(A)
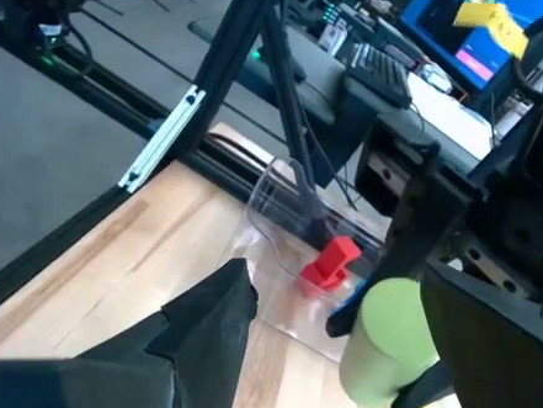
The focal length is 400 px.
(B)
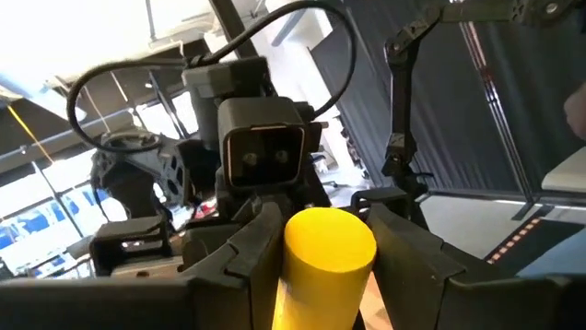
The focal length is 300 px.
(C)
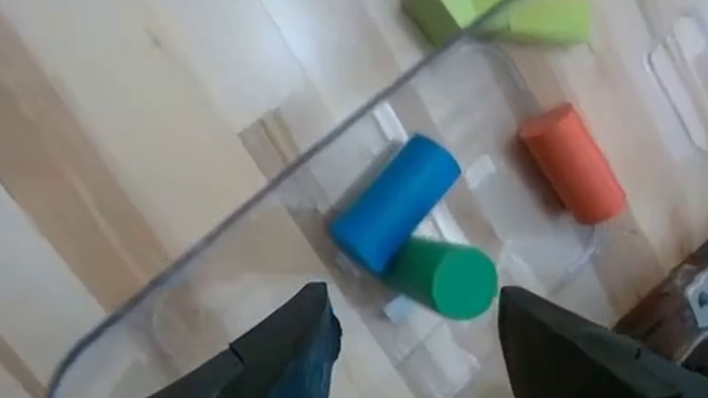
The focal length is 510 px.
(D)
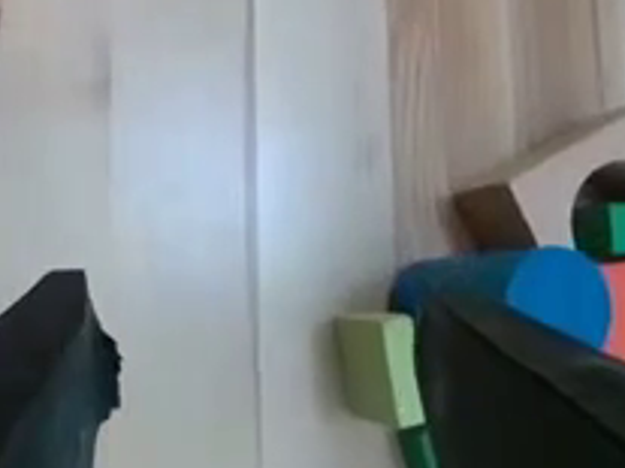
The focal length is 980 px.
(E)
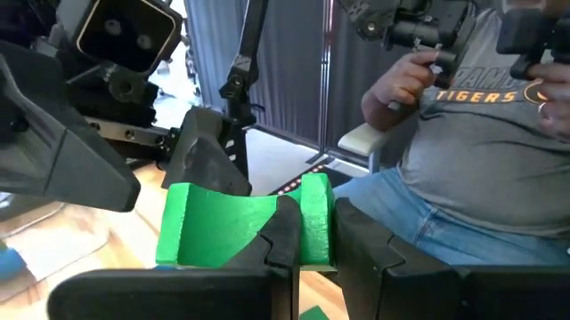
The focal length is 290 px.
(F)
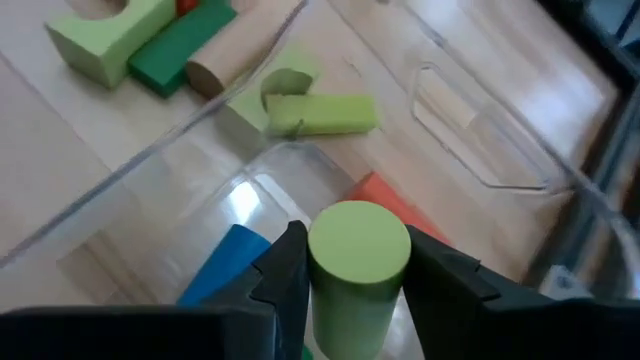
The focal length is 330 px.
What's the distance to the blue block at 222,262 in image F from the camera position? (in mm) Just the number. 151
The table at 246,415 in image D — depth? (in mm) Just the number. 283
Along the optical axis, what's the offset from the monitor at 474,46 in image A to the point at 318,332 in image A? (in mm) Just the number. -360
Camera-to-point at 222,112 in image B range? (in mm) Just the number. 187
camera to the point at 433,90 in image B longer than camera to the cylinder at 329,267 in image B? Yes
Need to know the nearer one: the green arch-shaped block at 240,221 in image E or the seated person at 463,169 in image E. green arch-shaped block
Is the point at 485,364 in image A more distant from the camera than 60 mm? Yes
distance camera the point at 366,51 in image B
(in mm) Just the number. 2503
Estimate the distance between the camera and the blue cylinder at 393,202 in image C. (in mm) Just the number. 225
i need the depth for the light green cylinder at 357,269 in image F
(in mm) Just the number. 85
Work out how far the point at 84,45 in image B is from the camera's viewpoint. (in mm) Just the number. 3341
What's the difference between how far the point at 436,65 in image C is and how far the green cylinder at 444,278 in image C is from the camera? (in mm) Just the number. 68
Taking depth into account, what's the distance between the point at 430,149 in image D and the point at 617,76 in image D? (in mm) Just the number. 75
